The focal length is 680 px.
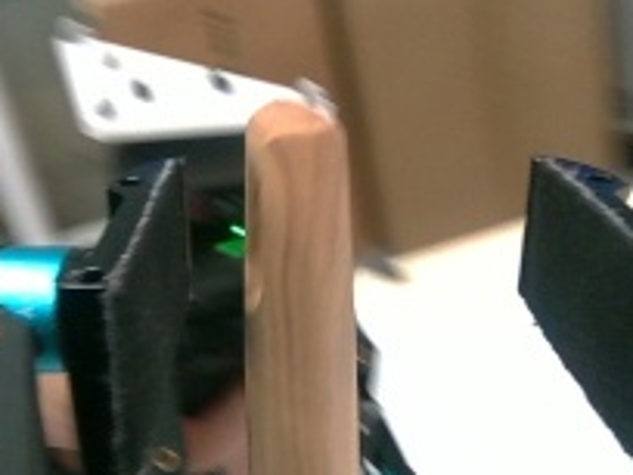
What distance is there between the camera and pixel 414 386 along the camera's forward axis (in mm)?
457

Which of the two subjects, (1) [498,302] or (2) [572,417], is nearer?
(2) [572,417]

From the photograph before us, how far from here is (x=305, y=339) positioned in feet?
0.290

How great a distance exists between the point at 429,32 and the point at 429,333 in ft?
2.919

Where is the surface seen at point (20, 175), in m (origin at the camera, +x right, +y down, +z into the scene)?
(-0.963, -0.202, 2.142)

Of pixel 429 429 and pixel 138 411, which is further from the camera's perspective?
pixel 429 429

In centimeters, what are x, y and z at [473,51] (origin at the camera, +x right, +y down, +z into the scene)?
(30.5, -36.3, 130.0)

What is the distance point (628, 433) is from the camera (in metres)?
0.083

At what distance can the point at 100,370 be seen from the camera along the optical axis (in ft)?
0.230

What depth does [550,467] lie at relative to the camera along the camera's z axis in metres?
0.374

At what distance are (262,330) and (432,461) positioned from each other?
13.17 inches

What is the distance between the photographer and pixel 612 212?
0.281 feet

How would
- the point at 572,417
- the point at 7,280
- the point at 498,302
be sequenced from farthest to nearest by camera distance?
the point at 498,302 > the point at 572,417 > the point at 7,280

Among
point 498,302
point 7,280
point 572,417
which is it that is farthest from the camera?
point 498,302

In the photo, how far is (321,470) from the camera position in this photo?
0.308ft

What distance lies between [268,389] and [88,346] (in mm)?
29

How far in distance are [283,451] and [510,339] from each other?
0.412 meters

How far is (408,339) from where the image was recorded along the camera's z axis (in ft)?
1.663

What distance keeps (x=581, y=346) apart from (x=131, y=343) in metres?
0.059

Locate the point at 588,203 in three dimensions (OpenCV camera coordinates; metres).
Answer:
(0.036, -0.005, 0.090)

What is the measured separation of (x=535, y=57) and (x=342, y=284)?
138.2 centimetres

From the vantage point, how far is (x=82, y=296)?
0.226 ft
